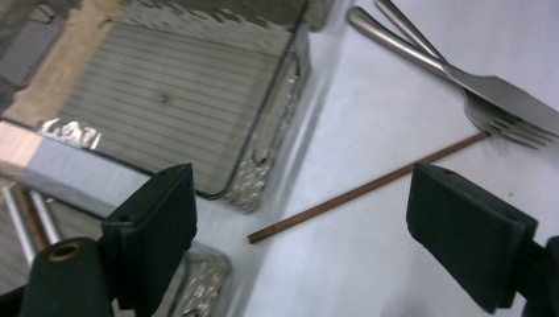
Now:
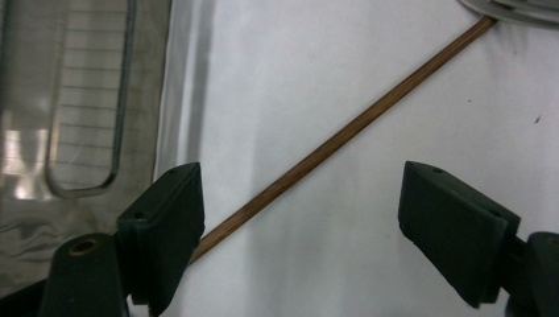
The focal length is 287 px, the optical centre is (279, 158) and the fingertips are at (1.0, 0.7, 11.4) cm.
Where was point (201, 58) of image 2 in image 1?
[314, 115]
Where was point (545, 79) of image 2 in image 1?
[517, 173]
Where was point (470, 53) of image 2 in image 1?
[473, 148]
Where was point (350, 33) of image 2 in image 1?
[404, 121]
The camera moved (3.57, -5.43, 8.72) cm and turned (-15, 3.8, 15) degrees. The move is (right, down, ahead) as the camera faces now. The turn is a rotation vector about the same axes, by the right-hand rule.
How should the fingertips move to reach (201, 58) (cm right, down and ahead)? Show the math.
In image 1: (314, 115)
Lens distortion: small
Corrected for the turn = (314, 115) rotated by (15, -3.8, -15) degrees = (273, 28)
Disparity in x = 273 − 201 = 72 px
Pixels from centre = 273 − 279 = -6 px
Depth = (focal length × move right − pixels from centre × move ahead) / disparity = (287 × 3.57 − (-6) × 8.72) / 72 = (1024.59 − (-52.32)) / 72 = 1076.91 / 72 = 15.0 cm
Right of the camera = (x − centre x) × depth / focal length = (201 − 279) × 15.0 / 287 = -4.1 cm
Down from the camera = (y − centre y) × depth / focal length = (58 − 158) × 15.0 / 287 = -5.2 cm
From the fingertips = (right, down, depth) − fingertips = (-4.1, -5.2, 15.0) − (1.0, 0.7, 11.4) = (-5.1, -5.9, 3.6) cm
Between the fingers? no
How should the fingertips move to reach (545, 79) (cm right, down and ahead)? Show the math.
In image 1: (517, 173)
Lens distortion: small
Corrected for the turn = (517, 173) rotated by (15, -3.8, -15) degrees = (483, 39)
Disparity in x = 483 − 545 = -62 px
Pixels from centre = 483 − 279 = 204 px
Depth = (focal length × move right − pixels from centre × move ahead) / disparity = (287 × 3.57 − 204 × 8.72) / (-62) = (1024.59 − 1778.88) / (-62) = -754.29 / (-62) = 12.2 cm
Right of the camera = (x − centre x) × depth / focal length = (545 − 279) × 12.2 / 287 = 11.3 cm
Down from the camera = (y − centre y) × depth / focal length = (79 − 158) × 12.2 / 287 = -3.4 cm
From the fingertips = (right, down, depth) − fingertips = (11.3, -3.4, 12.2) − (1.0, 0.7, 11.4) = (10.3, -4.1, 0.8) cm
Between the fingers? no
